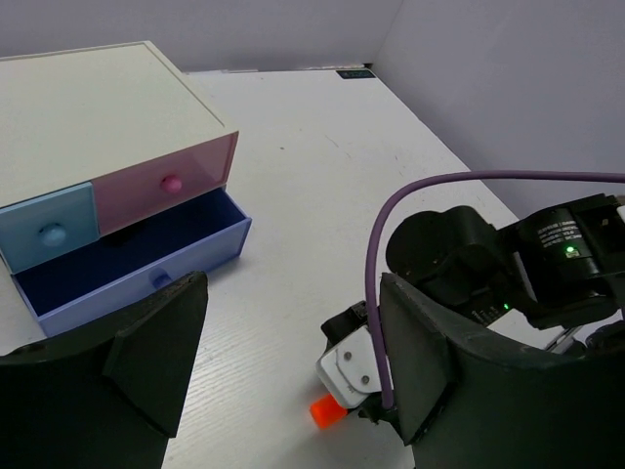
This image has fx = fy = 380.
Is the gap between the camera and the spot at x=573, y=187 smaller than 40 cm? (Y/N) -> N
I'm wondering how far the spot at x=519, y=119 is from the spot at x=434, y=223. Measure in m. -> Around 0.613 m, point to point.
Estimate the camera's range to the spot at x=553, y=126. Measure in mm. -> Approximately 699 mm.
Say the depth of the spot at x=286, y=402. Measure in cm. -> It's 40.3 cm away.
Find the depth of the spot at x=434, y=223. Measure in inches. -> It's 10.8 in away.
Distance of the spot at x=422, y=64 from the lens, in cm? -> I'd estimate 88.4 cm.
